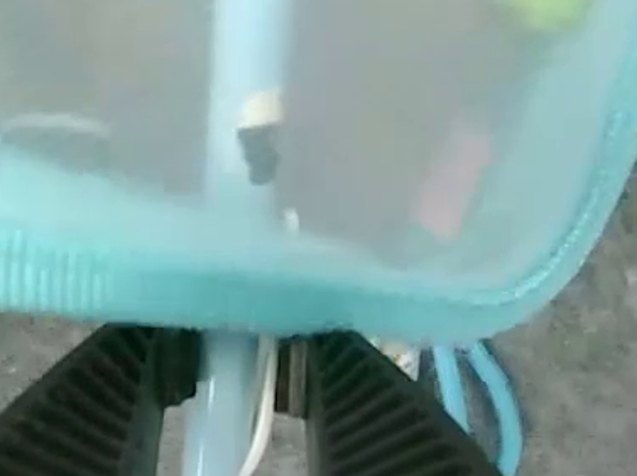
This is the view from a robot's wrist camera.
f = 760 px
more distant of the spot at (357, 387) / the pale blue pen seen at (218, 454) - The pale blue pen seen at (218, 454).
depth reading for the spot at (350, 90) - 6.3in.
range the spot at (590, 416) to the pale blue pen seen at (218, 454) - 5.1in.
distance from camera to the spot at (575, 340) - 8.2in.
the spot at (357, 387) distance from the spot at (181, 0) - 3.4in.
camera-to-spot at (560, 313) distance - 8.1in.
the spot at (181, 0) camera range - 5.9in.
